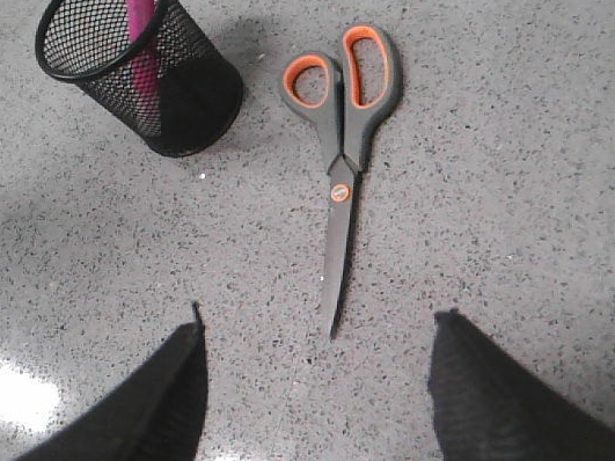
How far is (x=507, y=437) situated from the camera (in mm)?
76

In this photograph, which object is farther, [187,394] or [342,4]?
[342,4]

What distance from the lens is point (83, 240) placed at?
393 millimetres

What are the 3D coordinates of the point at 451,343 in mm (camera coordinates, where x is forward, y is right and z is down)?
(100, 25, 20)

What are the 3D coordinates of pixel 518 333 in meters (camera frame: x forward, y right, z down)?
(0.266, 0.098, 0.048)

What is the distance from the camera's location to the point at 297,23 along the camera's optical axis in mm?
398

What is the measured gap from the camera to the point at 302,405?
0.292m

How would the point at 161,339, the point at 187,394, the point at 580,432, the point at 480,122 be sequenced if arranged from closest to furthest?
1. the point at 580,432
2. the point at 187,394
3. the point at 480,122
4. the point at 161,339

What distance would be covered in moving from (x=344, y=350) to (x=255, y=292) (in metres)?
0.064

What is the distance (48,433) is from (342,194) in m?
0.222

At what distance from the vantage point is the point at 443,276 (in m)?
0.289

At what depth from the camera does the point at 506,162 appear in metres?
0.299

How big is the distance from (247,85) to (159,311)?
0.163m

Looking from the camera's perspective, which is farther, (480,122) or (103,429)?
(480,122)

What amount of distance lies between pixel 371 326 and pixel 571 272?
100 mm

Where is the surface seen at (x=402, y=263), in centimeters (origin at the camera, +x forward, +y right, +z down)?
(30.0, 5.0, 1.7)

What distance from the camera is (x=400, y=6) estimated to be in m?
0.368

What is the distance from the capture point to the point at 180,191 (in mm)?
377

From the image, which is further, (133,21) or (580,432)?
(133,21)

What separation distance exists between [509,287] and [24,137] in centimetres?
38.6

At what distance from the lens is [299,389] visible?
296 millimetres

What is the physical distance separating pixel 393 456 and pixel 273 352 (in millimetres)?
81

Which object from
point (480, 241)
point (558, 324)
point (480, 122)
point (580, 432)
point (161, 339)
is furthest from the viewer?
point (161, 339)
